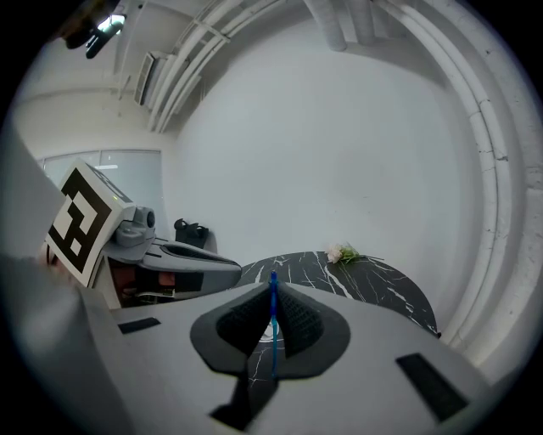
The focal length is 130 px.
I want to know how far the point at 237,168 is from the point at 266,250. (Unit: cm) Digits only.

74.8

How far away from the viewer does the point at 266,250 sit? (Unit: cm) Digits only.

100.5

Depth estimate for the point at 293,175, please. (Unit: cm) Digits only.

78.7

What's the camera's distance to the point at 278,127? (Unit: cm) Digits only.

78.7

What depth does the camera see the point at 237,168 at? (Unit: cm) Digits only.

107.5

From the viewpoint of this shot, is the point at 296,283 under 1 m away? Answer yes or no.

Yes

